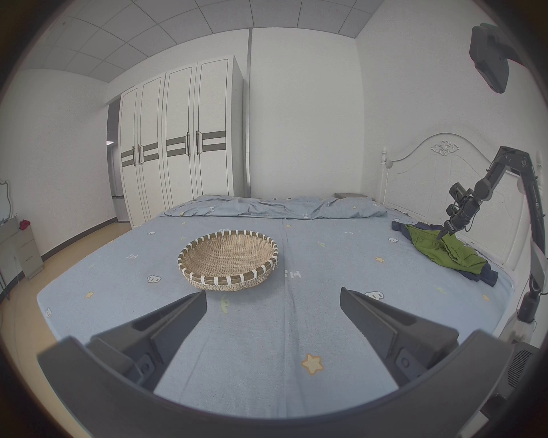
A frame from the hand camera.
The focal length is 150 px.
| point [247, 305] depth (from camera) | 30.1 cm |
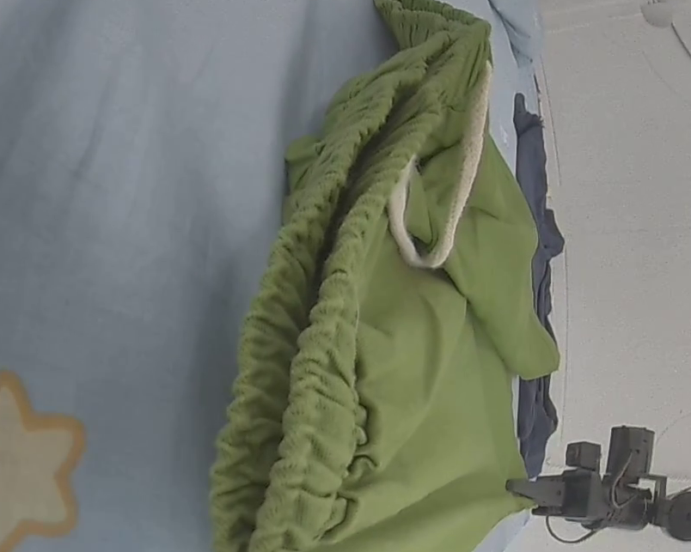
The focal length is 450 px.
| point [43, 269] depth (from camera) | 7.7 cm |
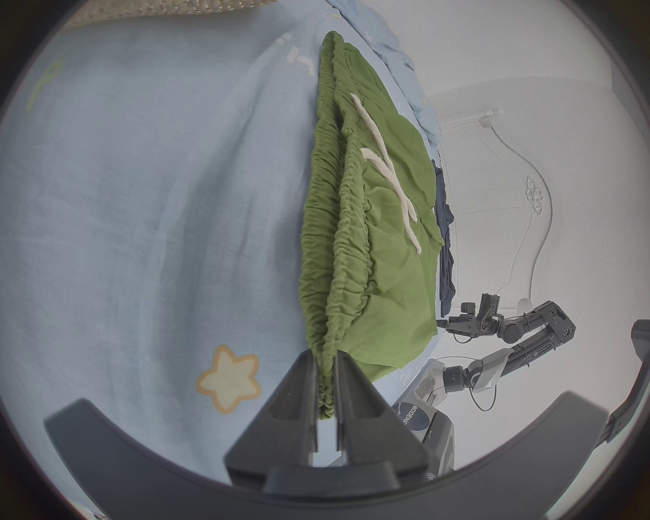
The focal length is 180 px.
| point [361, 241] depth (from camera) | 9.8 cm |
